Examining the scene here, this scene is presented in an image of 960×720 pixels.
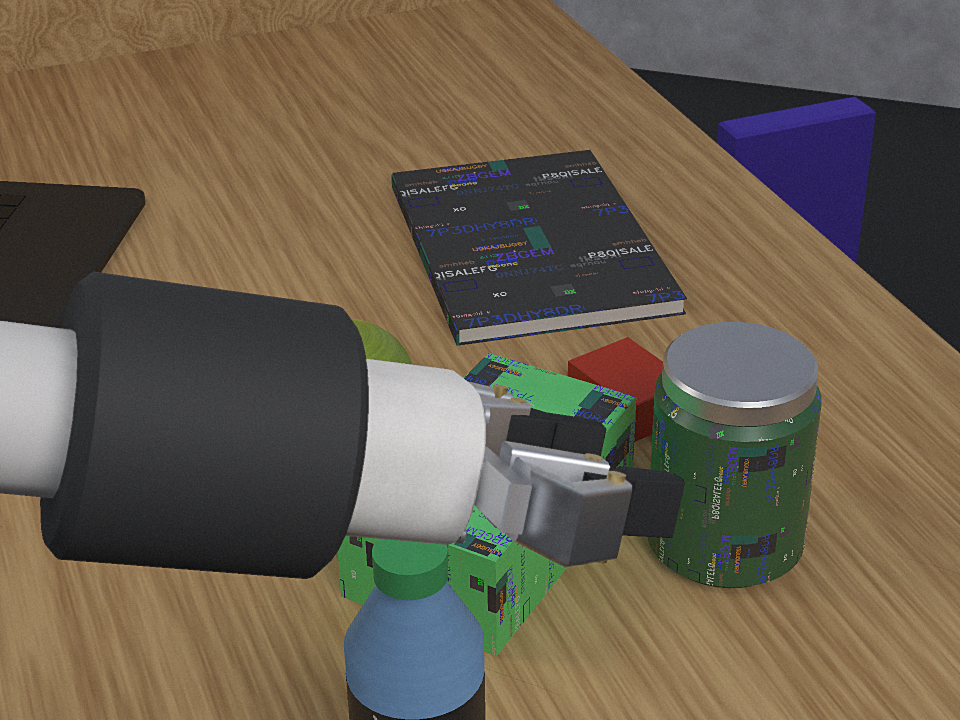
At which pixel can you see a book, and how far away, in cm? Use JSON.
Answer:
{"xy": [532, 247], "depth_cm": 116.6}

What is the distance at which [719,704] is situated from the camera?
814 mm

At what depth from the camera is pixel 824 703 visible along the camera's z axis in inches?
32.03

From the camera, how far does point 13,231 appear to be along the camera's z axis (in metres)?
1.197

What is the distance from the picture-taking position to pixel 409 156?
4.315ft

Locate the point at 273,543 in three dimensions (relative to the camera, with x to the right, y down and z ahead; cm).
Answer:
(-4.9, 4.4, 40.0)

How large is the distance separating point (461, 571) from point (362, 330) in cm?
19.1

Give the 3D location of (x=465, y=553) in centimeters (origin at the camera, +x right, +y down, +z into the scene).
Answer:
(-0.7, 9.4, 81.7)

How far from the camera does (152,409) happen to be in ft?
1.246

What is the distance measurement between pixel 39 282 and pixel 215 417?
0.791 m

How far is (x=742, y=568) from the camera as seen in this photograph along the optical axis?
86.9cm

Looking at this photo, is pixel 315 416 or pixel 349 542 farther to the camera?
pixel 349 542

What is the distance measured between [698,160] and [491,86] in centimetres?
21.5

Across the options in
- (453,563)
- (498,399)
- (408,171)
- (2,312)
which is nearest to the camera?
(498,399)

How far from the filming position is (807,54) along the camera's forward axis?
3371mm

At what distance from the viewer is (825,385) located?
3.418 ft

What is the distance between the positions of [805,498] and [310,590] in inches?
10.38

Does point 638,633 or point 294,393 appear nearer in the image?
point 294,393

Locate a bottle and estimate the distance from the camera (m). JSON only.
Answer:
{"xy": [414, 642], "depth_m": 0.667}
